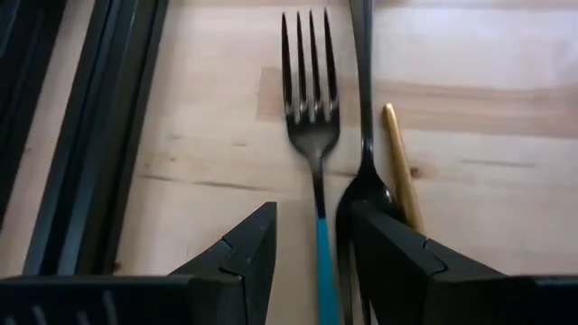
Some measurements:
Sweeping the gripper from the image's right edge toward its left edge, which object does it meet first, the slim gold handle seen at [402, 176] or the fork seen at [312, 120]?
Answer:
the slim gold handle
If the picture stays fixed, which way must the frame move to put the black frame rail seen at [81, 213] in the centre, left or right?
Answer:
left
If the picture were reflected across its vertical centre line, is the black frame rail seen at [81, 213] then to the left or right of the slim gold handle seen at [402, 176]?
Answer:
right
